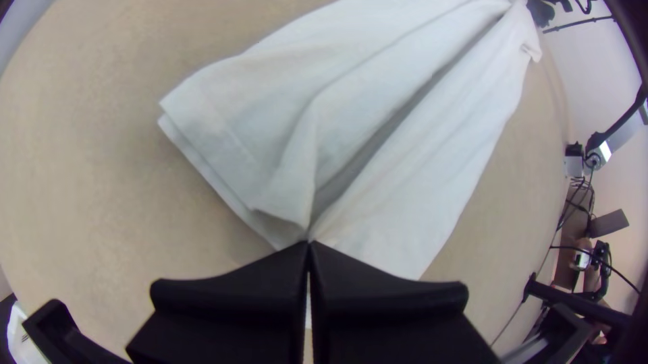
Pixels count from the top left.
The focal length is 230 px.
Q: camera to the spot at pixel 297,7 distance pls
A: 12.6 centimeters, roughly.
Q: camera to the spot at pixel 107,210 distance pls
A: 10.7 centimeters, roughly.
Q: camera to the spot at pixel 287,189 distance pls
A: 12.1 centimeters, roughly.
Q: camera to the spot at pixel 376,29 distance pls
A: 13.3 centimeters, roughly.
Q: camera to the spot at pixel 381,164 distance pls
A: 13.9 centimeters, roughly.
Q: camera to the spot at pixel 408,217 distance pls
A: 15.2 centimeters, roughly.
